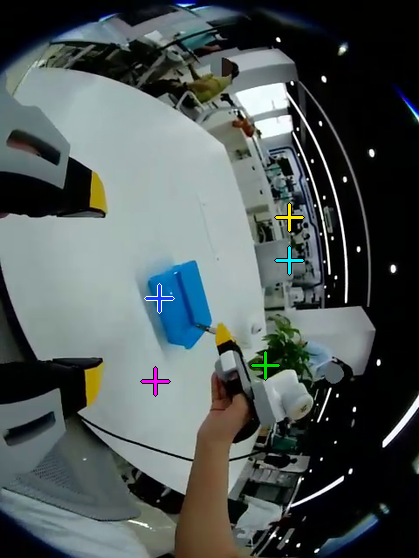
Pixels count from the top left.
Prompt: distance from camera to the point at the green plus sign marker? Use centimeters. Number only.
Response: 61.2

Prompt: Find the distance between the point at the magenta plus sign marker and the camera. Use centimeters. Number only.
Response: 35.5

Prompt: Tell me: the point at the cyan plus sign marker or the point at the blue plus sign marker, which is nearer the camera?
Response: point at the blue plus sign marker

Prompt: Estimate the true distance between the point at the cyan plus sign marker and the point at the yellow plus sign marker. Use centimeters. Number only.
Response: 353.5

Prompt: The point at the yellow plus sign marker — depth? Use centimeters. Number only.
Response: 420.9

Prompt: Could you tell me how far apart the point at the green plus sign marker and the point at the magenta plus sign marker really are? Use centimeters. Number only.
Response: 44.0

